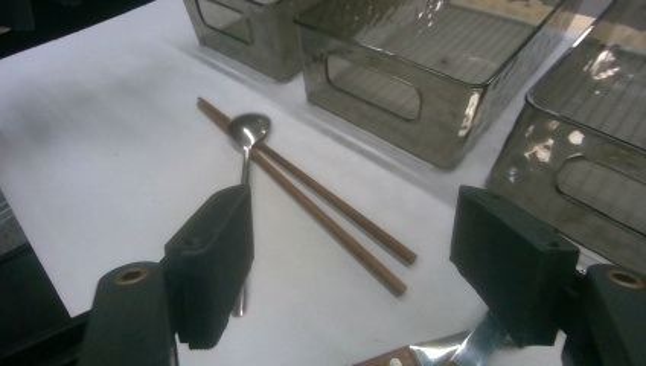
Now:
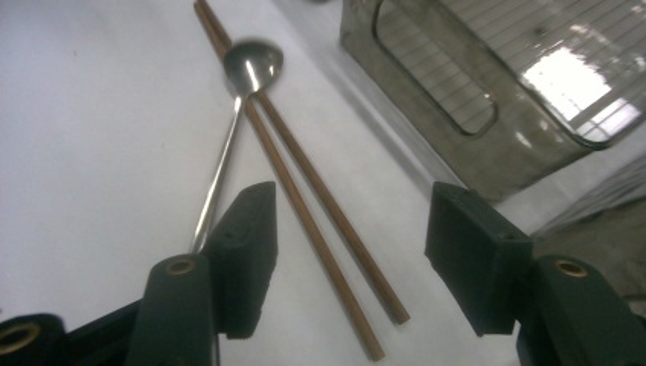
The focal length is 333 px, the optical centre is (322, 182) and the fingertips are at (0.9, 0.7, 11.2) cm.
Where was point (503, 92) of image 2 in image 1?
[421, 82]
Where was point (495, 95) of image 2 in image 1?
[416, 85]
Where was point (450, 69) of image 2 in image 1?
[387, 89]
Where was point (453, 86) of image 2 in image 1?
[392, 96]
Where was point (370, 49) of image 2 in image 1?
[331, 95]
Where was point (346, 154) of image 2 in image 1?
[334, 165]
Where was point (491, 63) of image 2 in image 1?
[409, 68]
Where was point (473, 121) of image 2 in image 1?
[411, 111]
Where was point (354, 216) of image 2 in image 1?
[352, 201]
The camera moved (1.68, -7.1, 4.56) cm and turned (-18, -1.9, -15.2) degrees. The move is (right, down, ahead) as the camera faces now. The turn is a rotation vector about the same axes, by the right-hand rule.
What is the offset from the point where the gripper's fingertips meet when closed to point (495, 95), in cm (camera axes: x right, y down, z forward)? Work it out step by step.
In image 1: (416, 85)
Lens distortion: small
Without the rotation = (416, 85) rotated by (18, 1.9, 15.2) degrees = (484, -9)
Disparity in y = -9 - 95 = -104 px
Pixels from centre = -9 - 182 = -191 px
Depth = (focal length · move down - pixels from centre · move ahead) / disparity = (333 · (-7.1) - (-191) · 4.56) / (-104) = (-2364.3 - (-870.96)) / (-104) = -1493.34 / (-104) = 14.4 cm
Right of the camera = (x - centre x) · depth / focal length = (495 - 322) · 14.4 / 333 = 7.5 cm
Down from the camera = (y - centre y) · depth / focal length = (95 - 182) · 14.4 / 333 = -3.8 cm
From the fingertips = (right, down, depth) - fingertips = (7.5, -3.8, 14.4) - (0.9, 0.7, 11.2) = (6.6, -4.5, 3.2) cm
Would closing now pinch that exact spot? no
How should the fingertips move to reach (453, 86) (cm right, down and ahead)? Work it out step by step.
In image 1: (392, 96)
Lens distortion: small
Without the rotation = (392, 96) rotated by (18, 1.9, 15.2) degrees = (452, -2)
Disparity in y = -2 - 86 = -88 px
Pixels from centre = -2 - 182 = -184 px
Depth = (focal length · move down - pixels from centre · move ahead) / disparity = (333 · (-7.1) - (-184) · 4.56) / (-88) = (-2364.3 - (-839.04)) / (-88) = -1525.26 / (-88) = 17.3 cm
Right of the camera = (x - centre x) · depth / focal length = (453 - 322) · 17.3 / 333 = 6.8 cm
Down from the camera = (y - centre y) · depth / focal length = (86 - 182) · 17.3 / 333 = -5.0 cm
From the fingertips = (right, down, depth) - fingertips = (6.8, -5.0, 17.3) - (0.9, 0.7, 11.2) = (5.9, -5.7, 6.1) cm
Would closing now pinch that exact spot? no
